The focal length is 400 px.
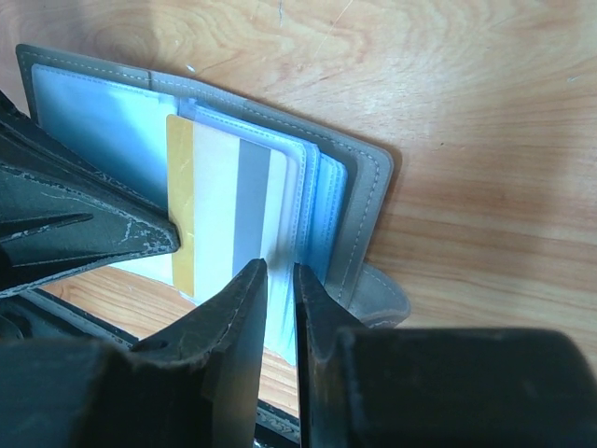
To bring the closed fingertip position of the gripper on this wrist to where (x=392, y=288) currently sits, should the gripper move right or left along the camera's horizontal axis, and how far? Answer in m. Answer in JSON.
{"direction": "right", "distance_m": 0.039}

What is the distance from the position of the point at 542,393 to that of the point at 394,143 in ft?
0.325

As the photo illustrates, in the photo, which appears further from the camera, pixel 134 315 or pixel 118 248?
pixel 134 315

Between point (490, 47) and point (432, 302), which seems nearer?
point (490, 47)

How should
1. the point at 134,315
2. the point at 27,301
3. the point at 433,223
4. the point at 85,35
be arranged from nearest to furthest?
the point at 433,223 → the point at 85,35 → the point at 134,315 → the point at 27,301

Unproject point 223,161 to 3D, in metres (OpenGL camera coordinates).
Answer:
(-0.027, 0.023, -0.145)

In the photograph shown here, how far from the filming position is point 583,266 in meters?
0.107

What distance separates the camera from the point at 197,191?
158mm

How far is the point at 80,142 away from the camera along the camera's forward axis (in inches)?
6.60

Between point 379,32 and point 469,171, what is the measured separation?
1.86 inches

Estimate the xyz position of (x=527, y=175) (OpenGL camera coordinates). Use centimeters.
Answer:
(6.1, 1.3, -10.6)

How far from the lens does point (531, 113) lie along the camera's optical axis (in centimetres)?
10.1

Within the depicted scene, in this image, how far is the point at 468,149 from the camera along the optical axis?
112mm

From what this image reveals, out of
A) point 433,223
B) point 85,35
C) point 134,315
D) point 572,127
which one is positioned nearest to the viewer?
point 572,127

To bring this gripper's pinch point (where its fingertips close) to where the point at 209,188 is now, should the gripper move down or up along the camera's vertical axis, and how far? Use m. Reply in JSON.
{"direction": "up", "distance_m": 0.031}

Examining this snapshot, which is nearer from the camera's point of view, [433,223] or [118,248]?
[433,223]

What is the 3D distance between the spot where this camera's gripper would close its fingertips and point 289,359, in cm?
4.5

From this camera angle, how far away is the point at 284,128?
0.139 metres

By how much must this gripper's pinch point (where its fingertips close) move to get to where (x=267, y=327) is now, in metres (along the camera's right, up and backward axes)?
(-0.006, -0.026, -0.017)

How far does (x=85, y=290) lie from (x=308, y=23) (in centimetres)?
23.6

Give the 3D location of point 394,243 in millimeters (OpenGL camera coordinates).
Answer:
(32, -6, -134)

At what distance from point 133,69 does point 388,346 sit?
15.2 cm

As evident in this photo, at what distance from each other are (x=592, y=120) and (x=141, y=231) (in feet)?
0.510

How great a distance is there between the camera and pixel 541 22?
0.093m

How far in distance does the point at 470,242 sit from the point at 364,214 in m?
0.033

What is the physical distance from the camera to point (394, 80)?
0.380ft

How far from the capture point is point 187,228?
0.169 meters
